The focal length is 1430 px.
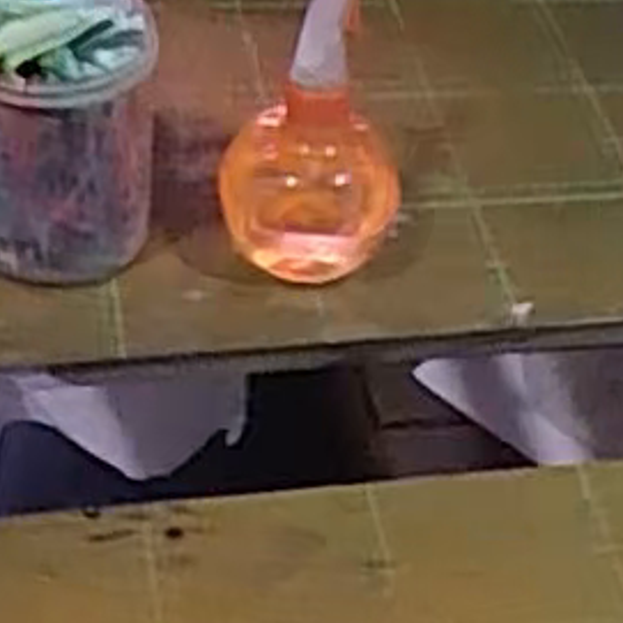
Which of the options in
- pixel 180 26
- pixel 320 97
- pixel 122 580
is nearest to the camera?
pixel 122 580

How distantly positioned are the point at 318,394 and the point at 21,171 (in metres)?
0.848

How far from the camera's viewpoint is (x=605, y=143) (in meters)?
0.856

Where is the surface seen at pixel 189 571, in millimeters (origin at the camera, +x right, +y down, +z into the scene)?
(-51, 108, 600)

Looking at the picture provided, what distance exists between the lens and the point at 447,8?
874 millimetres

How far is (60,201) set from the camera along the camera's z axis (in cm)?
66.6

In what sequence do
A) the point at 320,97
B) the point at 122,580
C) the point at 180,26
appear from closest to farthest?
the point at 122,580, the point at 320,97, the point at 180,26

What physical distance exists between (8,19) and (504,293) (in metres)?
0.275

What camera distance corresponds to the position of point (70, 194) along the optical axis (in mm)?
663

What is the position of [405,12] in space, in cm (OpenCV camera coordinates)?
(5.8, -18.2, 87.3)

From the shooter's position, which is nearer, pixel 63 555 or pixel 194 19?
pixel 63 555

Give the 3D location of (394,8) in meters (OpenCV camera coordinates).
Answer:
(0.050, -0.183, 0.864)

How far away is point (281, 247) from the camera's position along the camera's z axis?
713mm

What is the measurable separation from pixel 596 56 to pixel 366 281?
378 millimetres

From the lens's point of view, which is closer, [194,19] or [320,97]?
[320,97]

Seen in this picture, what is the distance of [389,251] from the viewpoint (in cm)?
72.4

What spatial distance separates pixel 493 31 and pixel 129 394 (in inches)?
25.14

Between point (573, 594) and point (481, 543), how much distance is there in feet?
0.145

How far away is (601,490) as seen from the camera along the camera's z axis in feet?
2.084

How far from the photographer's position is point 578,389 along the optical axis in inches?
57.01

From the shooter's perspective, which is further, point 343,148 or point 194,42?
point 194,42

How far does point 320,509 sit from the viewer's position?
630 millimetres

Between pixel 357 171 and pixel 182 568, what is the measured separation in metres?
0.222
